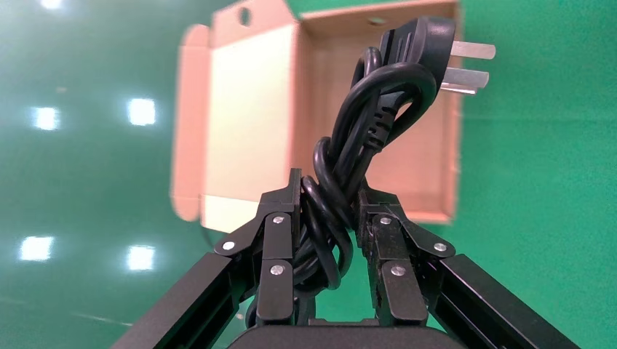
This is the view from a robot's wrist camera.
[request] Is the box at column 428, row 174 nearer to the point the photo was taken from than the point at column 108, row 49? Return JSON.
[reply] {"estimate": true}
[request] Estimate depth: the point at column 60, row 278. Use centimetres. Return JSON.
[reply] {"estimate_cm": 55.0}
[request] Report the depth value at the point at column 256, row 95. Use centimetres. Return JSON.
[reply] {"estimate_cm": 39.7}
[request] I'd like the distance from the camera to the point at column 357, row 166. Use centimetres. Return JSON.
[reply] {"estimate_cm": 13.9}
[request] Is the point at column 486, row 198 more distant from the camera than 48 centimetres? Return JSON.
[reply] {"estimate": false}
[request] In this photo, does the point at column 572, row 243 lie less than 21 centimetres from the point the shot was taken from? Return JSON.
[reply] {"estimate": false}
